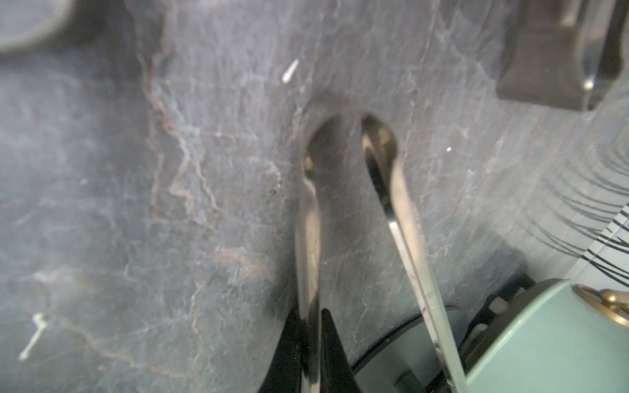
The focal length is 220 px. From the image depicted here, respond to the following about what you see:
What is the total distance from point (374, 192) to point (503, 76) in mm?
64

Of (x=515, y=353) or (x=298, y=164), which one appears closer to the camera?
(x=298, y=164)

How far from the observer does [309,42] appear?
0.173 feet

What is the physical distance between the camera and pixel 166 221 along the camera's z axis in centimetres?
5.8

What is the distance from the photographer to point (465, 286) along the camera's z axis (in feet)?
0.514

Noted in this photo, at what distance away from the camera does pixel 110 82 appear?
42 millimetres

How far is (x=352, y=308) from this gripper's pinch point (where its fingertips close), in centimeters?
2.7

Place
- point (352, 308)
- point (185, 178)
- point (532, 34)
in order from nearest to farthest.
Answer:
point (185, 178), point (532, 34), point (352, 308)

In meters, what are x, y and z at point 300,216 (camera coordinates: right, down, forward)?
(-0.003, 0.006, 0.074)

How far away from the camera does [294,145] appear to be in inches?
2.45

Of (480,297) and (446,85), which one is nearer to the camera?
(446,85)

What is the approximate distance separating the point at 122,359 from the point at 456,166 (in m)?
0.141

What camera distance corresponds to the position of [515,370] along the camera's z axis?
16.0cm

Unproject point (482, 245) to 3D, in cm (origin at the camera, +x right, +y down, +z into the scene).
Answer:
(11.0, 2.9, 13.9)

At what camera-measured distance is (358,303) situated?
11.2 centimetres

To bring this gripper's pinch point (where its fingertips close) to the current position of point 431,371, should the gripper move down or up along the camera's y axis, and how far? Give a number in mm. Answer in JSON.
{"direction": "down", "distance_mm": 94}

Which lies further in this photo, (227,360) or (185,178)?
(227,360)

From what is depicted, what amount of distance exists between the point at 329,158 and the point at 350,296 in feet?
0.225

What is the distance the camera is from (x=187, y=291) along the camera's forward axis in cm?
6.9

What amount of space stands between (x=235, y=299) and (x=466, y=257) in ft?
0.452

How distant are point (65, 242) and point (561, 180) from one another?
0.243 metres

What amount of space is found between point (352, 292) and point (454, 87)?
89 millimetres

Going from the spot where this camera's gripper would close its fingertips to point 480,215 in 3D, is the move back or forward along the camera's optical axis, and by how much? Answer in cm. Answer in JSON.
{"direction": "forward", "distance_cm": 2.6}

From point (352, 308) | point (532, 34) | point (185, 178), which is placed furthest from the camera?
point (352, 308)

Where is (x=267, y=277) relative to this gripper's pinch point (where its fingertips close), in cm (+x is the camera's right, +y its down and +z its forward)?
(-1.5, -2.3, -1.5)

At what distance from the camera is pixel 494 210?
0.125 metres

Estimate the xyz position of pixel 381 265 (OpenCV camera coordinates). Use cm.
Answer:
(3.5, 3.1, 10.5)
